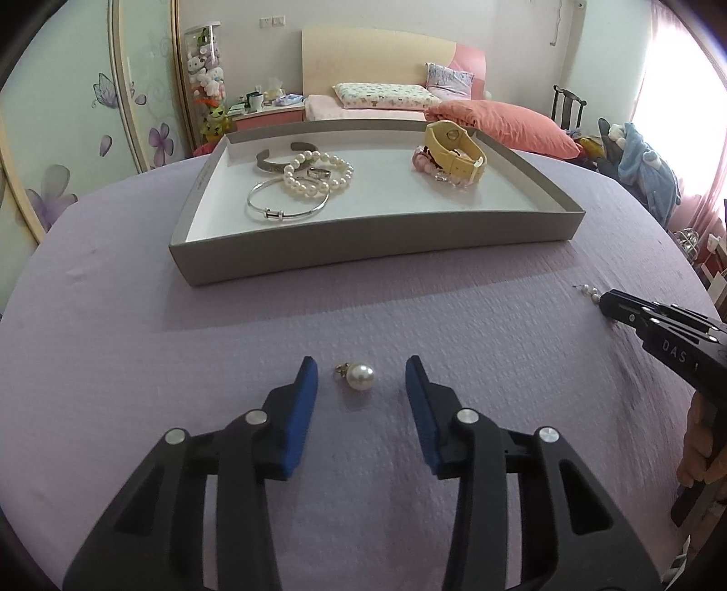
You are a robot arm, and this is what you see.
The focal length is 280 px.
Query: Calculate the distance from the pearl pendant at <359, 376> to the purple cloth at <136, 364>.
Result: 130 mm.
Query: How much distance lies between point <348, 371> and point <575, 228>, point to point?
Result: 241 mm.
Query: From the camera's point of view, which is nearer: point <286, 392> or the pearl pendant at <359, 376>?
Result: Point <286, 392>.
Query: For this image, is the camera closer to point <575, 228> or not, when compared with the purple cloth at <136, 364>?
Result: No.
